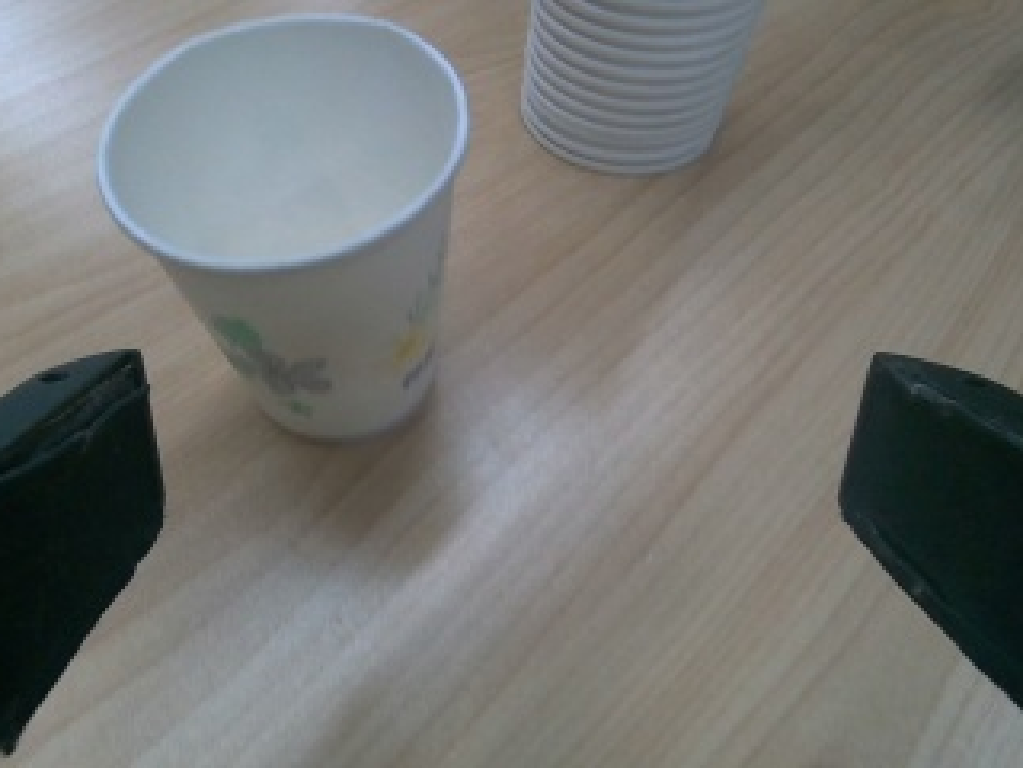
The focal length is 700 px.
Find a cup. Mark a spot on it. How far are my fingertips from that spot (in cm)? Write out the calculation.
Where the fingertips would meet: at (516, 430), depth ≈ 11.4 cm
Cup: at (286, 139), depth ≈ 16.7 cm
Forward = object depth - fingertip depth = 16.7 - 11.4 = 5.3 cm
Right of the fingertips ≈ -5.1 cm
Down from the fingertips ≈ -6.6 cm
Distance = sqrt(forward^2 + right^2 + down^2) = sqrt(5.3^2 + (-5.1)^2 + (-6.6)^2) = 9.9 cm
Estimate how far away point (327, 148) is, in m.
0.170
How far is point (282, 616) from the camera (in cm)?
16.0
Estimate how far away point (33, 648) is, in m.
0.066
